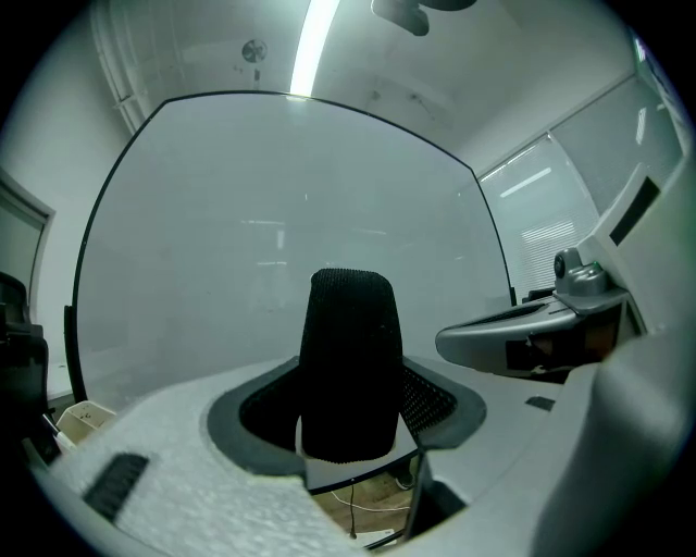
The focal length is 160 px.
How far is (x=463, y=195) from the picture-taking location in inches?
18.54

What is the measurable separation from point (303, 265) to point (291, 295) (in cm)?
4.5

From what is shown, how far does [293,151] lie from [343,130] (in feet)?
0.536

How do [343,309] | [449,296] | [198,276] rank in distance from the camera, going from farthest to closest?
[449,296] > [198,276] > [343,309]

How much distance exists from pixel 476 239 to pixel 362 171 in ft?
1.346

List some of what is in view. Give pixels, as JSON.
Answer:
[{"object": "eraser", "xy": [349, 370]}]

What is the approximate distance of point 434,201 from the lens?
38.3 centimetres

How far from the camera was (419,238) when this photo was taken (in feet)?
1.074

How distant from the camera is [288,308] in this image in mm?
208

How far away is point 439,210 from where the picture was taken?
0.384 metres

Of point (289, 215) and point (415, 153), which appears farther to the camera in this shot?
point (415, 153)

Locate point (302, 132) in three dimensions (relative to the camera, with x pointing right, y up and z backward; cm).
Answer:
(-9.8, 31.0, -27.5)

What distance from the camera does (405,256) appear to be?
11.87 inches

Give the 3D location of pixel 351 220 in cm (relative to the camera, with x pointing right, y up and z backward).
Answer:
(0.5, 9.8, -27.2)

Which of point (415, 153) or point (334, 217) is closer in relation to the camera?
point (334, 217)

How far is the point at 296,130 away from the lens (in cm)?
27.0

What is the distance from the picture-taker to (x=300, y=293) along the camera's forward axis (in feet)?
0.714

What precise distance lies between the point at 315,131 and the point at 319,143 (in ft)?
0.146
